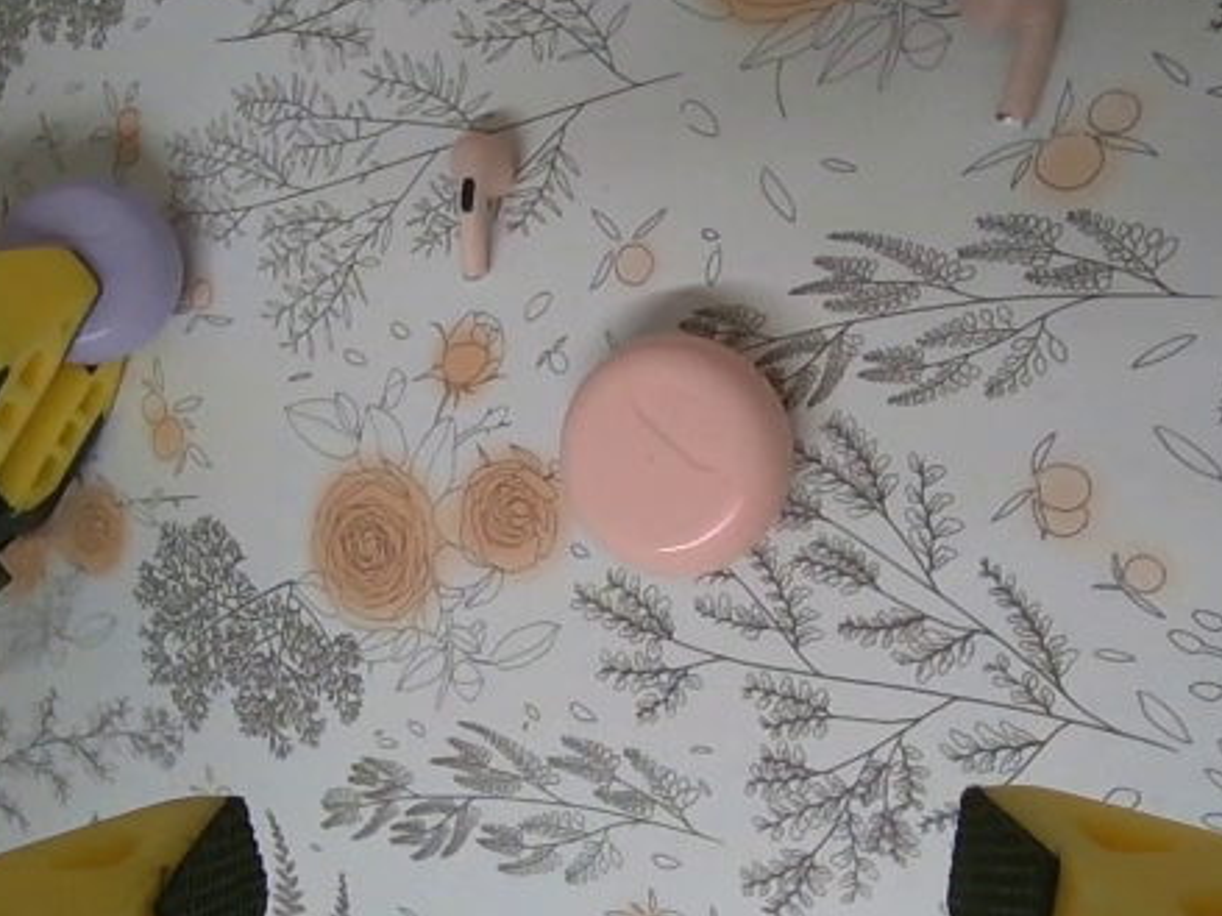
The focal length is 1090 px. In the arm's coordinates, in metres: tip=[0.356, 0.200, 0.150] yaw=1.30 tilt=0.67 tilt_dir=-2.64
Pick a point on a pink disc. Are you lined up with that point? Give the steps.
Pink disc: at (669, 455)
Spot straight below the gripper: (934, 622)
Offset right in the picture: about -0.045 m
Offset up in the picture: about 0.033 m
Picture right, in the arm's axes = (cos(yaw), sin(yaw)) = (cos(1.30), sin(1.30)) = (0.267, 0.964)
Picture up, in the arm's axes = (-sin(yaw), cos(yaw)) = (-0.964, 0.267)
Move = offset right * picture right + offset up * picture up = -0.045 * (0.267, 0.964) + 0.033 * (-0.964, 0.267) = (-0.044, -0.035) m
New position = tip + move = (0.356, 0.200) + (-0.044, -0.035) = (0.312, 0.165) m
Length of the move = sqrt((-0.044)^2 + (-0.035)^2) = 0.056 m
Lined up (within 0.02 m)? 0.056 >= 0.02, so no
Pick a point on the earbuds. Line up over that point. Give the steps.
Earbuds: at (485, 199)
Spot straight below the gripper: (934, 622)
Offset right in the picture: about -0.095 m
Offset up in the picture: about 0.092 m
Picture right, in the arm's axes = (cos(yaw), sin(yaw)) = (cos(1.30), sin(1.30)) = (0.267, 0.964)
Picture up, in the arm's axes = (-sin(yaw), cos(yaw)) = (-0.964, 0.267)
Move = offset right * picture right + offset up * picture up = -0.095 * (0.267, 0.964) + 0.092 * (-0.964, 0.267) = (-0.114, -0.067) m
New position = tip + move = (0.356, 0.200) + (-0.114, -0.067) = (0.242, 0.133) m
Length of the move = sqrt((-0.114)^2 + (-0.067)^2) = 0.132 m
Lined up already (within 0.02 m)? 0.132 >= 0.02, so no
